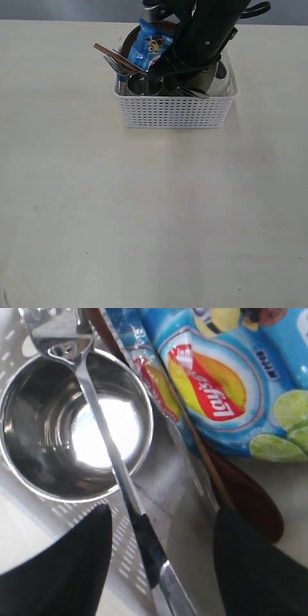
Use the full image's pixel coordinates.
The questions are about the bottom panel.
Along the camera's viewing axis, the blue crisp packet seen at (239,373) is 12.2 cm out.
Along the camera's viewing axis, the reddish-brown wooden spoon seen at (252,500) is 18.8 cm out.
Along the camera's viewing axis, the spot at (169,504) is 21.9 cm out.
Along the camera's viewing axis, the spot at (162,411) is 16.1 cm out.
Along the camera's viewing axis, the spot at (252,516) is 19.3 cm out.
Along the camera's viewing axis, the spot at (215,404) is 14.6 cm out.
